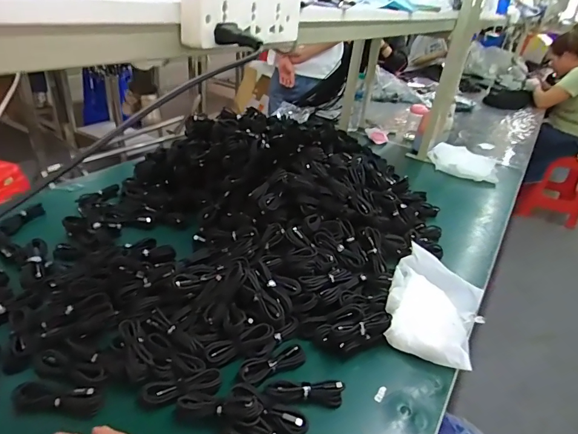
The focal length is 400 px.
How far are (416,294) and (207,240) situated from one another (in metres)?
0.42

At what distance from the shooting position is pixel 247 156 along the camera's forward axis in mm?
900

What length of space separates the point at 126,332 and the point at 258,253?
11.11 inches

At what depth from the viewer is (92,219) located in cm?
82.7

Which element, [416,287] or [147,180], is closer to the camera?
[416,287]

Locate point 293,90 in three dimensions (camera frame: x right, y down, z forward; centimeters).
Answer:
(2.6, -67.7, 211.7)

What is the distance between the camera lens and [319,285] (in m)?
0.70

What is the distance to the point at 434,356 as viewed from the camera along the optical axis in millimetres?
630

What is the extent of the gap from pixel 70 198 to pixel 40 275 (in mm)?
329

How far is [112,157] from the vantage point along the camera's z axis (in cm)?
269.6

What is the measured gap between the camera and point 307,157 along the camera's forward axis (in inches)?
34.95

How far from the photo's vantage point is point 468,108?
2.12m

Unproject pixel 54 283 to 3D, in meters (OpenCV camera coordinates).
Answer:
(-0.410, 0.117, 0.691)

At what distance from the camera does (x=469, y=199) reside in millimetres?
1299

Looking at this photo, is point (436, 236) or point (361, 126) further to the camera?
point (361, 126)

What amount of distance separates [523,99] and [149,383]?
2298 mm

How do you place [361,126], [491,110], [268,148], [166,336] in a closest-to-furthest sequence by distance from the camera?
[166,336] → [268,148] → [361,126] → [491,110]

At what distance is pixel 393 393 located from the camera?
586 millimetres

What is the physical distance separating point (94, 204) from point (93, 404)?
529 millimetres

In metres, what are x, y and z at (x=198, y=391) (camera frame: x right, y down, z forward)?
(-0.123, 0.236, 0.538)

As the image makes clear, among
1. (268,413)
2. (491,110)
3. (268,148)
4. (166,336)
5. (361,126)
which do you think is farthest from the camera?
(491,110)

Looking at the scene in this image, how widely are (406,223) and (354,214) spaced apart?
17.9cm

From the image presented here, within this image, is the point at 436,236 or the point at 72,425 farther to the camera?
the point at 436,236
